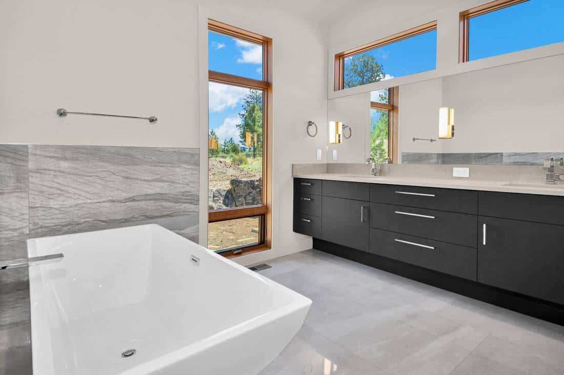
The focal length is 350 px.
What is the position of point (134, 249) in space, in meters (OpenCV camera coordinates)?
(-1.05, 0.44, 2.46)

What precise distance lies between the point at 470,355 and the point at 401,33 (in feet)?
9.38

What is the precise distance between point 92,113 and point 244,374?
7.02 ft

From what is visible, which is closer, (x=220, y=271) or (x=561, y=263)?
(x=220, y=271)

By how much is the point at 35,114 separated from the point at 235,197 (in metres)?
1.75

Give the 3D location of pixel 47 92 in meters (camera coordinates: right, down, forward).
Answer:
(-1.57, -0.63, 2.34)

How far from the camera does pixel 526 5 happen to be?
2613mm

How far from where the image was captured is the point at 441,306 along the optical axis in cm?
250

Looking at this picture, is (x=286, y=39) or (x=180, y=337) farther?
(x=286, y=39)

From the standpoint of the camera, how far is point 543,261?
2.11 metres

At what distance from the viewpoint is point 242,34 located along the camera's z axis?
3412mm

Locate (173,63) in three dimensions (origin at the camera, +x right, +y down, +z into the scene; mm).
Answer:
(-899, -1030, 2887)

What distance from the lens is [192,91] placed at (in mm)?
2994

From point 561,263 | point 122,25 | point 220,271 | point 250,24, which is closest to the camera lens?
point 220,271

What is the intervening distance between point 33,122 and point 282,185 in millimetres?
2232

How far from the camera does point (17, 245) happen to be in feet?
7.45

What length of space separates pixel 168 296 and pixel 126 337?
32 cm

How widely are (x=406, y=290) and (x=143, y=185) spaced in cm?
226

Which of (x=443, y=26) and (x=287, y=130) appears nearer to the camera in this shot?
(x=443, y=26)

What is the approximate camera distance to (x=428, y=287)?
2877mm

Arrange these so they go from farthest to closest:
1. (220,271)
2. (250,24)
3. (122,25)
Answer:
(250,24) → (122,25) → (220,271)

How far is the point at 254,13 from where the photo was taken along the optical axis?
3.39m

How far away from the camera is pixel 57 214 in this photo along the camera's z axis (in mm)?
2404
